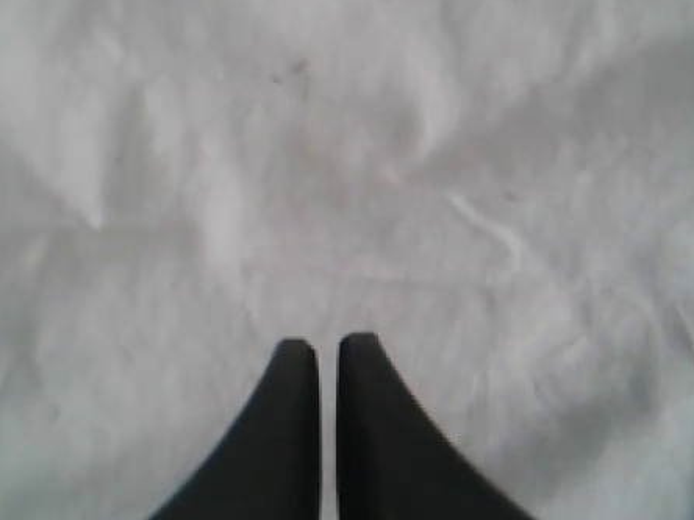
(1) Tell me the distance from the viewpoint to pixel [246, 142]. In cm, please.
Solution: It's about 17.9 cm away.
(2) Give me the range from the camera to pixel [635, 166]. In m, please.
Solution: Pixel [635, 166] sits about 0.145 m away.
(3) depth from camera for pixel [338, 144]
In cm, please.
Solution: The camera is 16.8 cm from pixel [338, 144].
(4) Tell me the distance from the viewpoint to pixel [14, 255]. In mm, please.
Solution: Around 203 mm.
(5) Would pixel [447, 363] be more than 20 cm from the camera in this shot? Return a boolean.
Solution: false
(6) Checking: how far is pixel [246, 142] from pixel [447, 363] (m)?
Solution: About 0.068 m apart.
